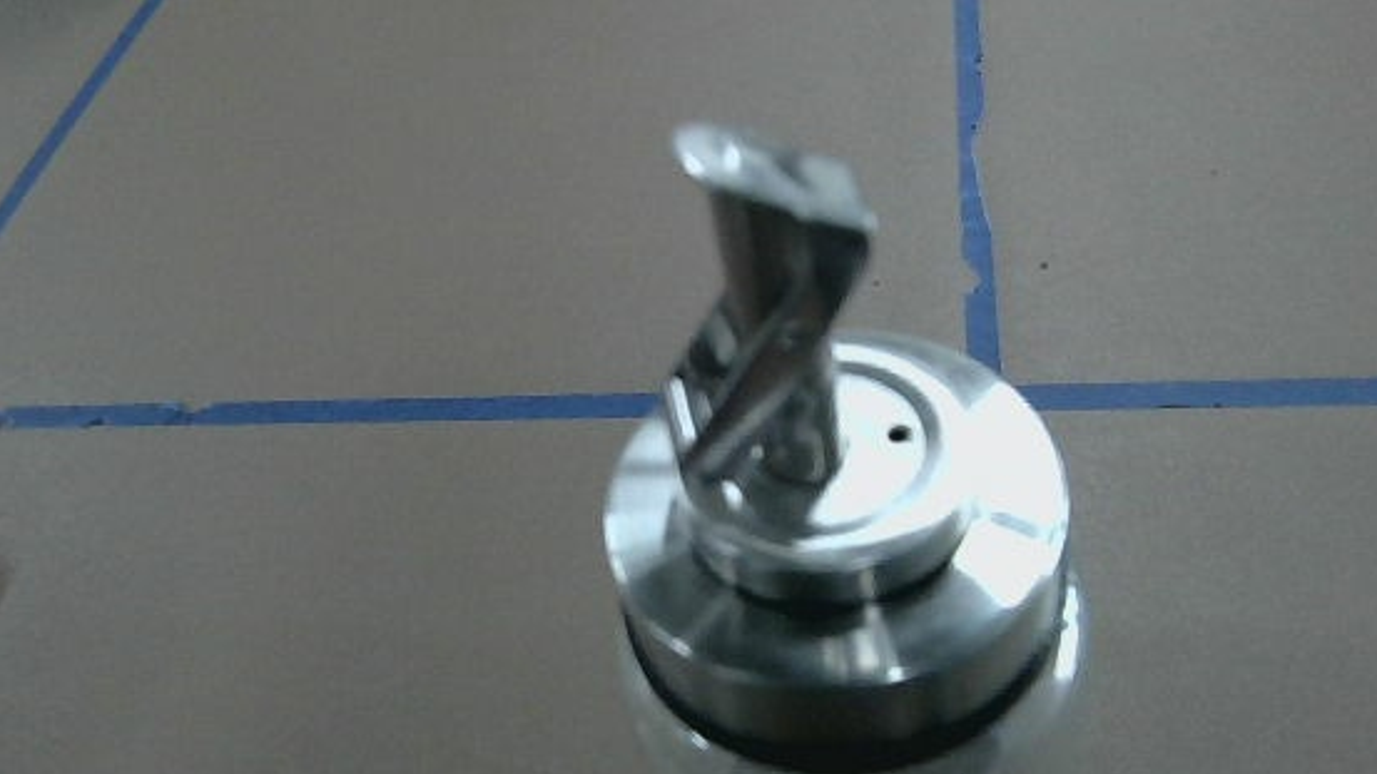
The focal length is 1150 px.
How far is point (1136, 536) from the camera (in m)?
0.310
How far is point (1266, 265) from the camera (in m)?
0.366
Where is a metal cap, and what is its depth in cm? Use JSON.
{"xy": [842, 568], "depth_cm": 11.5}
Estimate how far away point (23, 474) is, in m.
0.382
